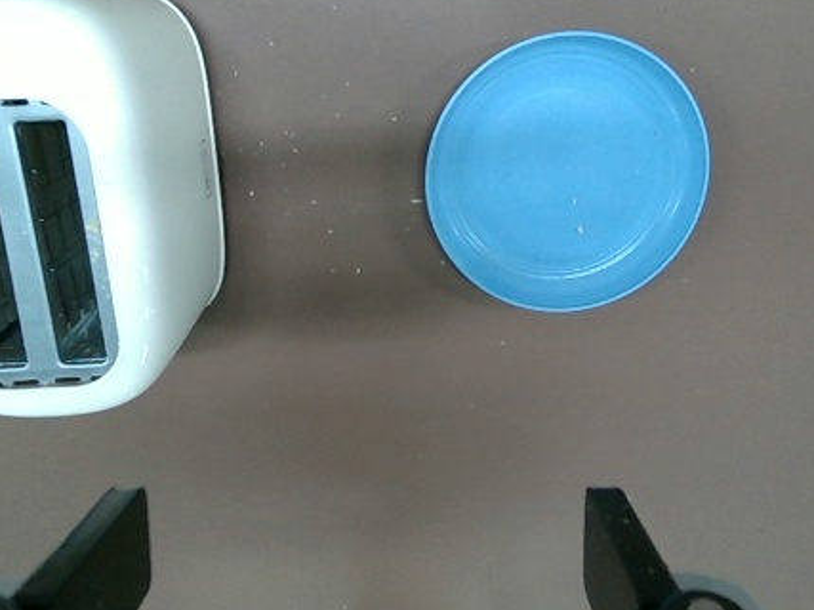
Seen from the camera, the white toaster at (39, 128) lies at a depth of 375 millimetres.
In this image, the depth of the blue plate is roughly 527 millimetres.
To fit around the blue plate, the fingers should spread 196 millimetres.
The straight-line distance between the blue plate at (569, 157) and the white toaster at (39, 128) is 337 millimetres.
